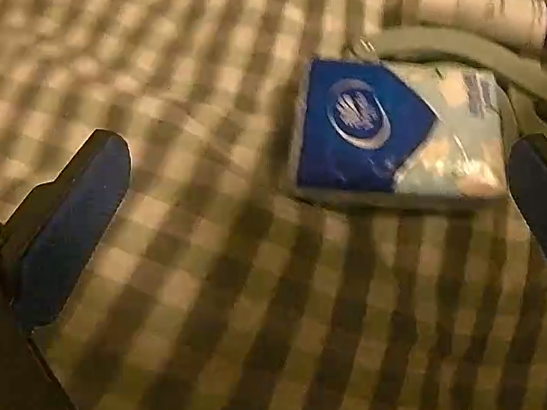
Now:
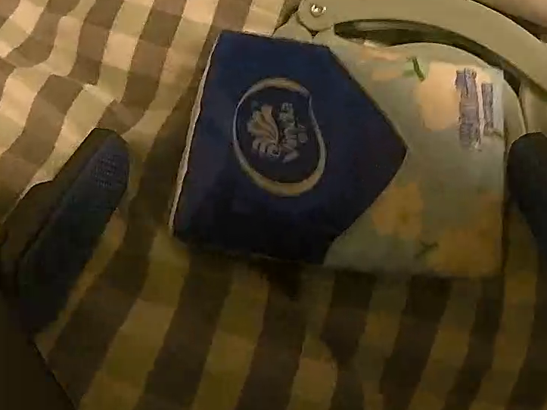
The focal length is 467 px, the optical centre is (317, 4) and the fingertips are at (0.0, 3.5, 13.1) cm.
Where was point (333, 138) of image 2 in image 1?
[392, 114]
